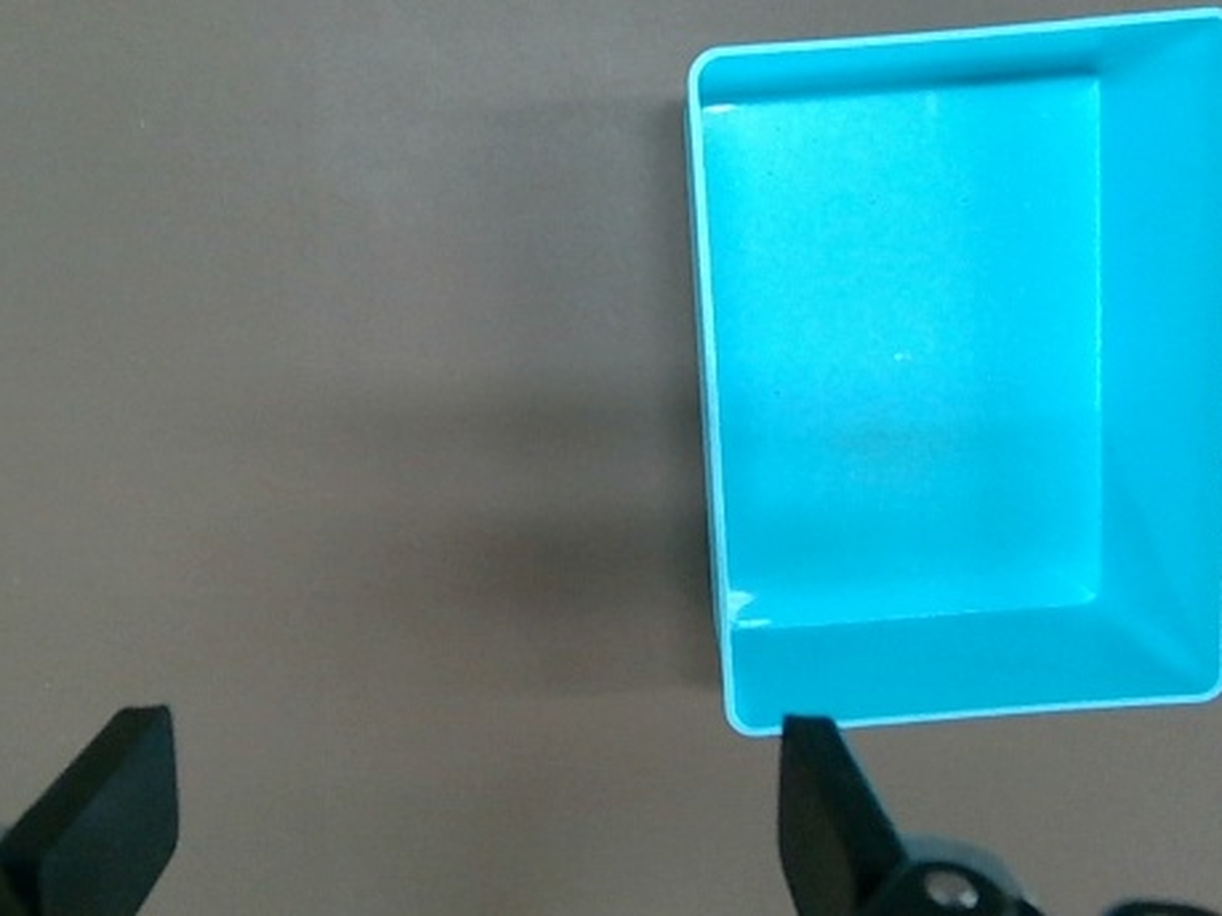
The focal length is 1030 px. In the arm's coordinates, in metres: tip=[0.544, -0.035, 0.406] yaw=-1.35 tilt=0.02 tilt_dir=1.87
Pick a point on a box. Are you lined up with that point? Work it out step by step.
Box: at (906, 363)
Where the gripper would land: (542, 388)
Gap right in the picture ≈ 0.199 m
Gap up in the picture ≈ 0.012 m
Picture right, in the arm's axes = (cos(yaw), sin(yaw)) = (cos(-1.35), sin(-1.35)) = (0.219, -0.976)
Picture up, in the arm's axes = (-sin(yaw), cos(yaw)) = (0.976, 0.219)
Move = gap right * picture right + gap up * picture up = 0.199 * (0.219, -0.976) + 0.012 * (0.976, 0.219) = (0.055, -0.192) m
New position = tip + move = (0.544, -0.035) + (0.055, -0.192) = (0.599, -0.227) m
Length of the move = sqrt(0.055^2 + (-0.192)^2) = 0.200 m
Lined up (within 0.02 m)? 0.200 >= 0.02, so no
